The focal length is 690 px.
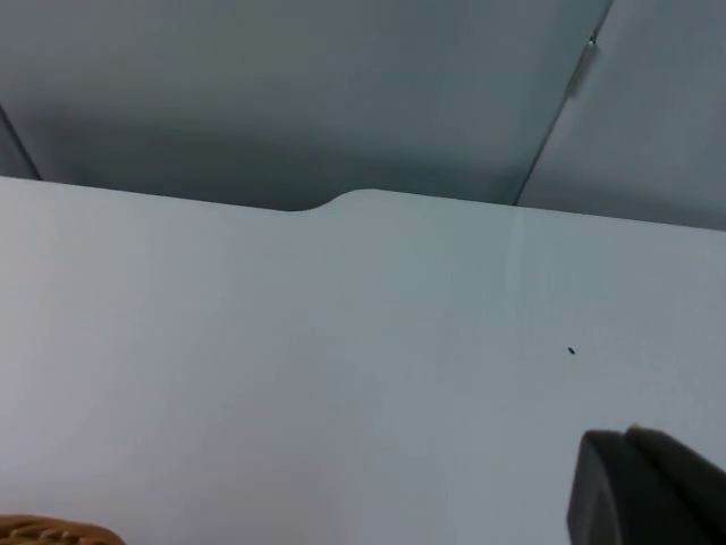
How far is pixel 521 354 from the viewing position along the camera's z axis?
0.475 m

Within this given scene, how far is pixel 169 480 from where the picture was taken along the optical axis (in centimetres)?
41.7

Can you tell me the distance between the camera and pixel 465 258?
0.509m

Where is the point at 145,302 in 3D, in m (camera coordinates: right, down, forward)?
(-0.147, 0.007, 0.473)

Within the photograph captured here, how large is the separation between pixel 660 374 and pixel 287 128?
0.321 m

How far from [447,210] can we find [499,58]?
0.120 m

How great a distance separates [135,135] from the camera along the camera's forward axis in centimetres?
55.3

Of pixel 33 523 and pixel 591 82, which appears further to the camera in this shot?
pixel 591 82

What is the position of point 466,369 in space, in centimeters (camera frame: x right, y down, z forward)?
(7.1, 5.2, 46.6)

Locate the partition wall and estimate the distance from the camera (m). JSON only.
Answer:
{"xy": [284, 90], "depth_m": 0.495}

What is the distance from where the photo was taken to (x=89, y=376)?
17.51 inches

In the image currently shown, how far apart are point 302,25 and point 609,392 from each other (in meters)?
0.314

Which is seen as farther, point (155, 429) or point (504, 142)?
point (504, 142)

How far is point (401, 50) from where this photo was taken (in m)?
0.456

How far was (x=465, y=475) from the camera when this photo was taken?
17.00 inches

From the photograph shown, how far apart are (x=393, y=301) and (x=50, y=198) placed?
0.261 metres

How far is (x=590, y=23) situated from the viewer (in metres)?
0.427
